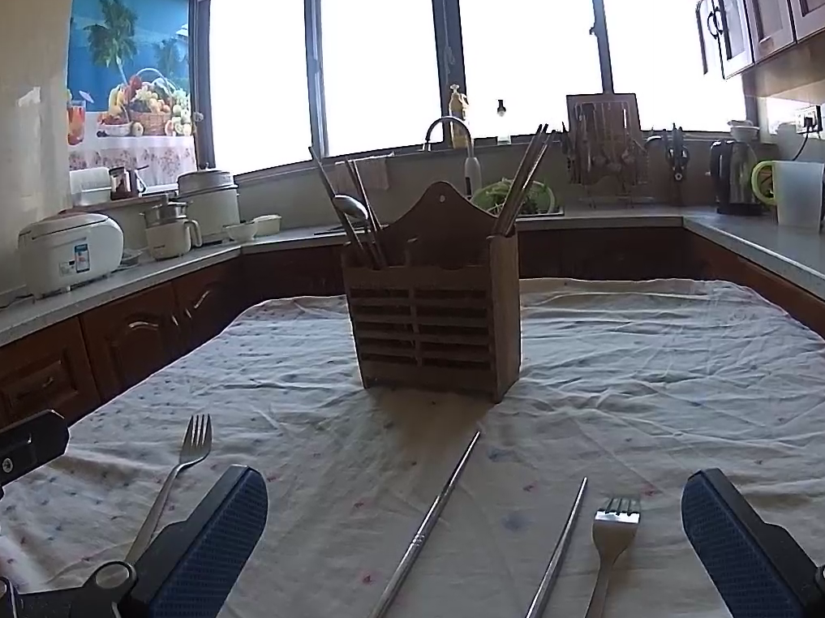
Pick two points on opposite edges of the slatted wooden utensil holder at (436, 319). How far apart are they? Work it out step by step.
Actual size ≈ 18.7 cm
Edge pixels: (429, 187), (433, 389)
Size in pixels = √((433 − 429)² + (389 − 187)²) = 202 px
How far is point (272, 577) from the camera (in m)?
0.223
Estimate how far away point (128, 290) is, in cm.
107.0
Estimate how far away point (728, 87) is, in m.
1.756
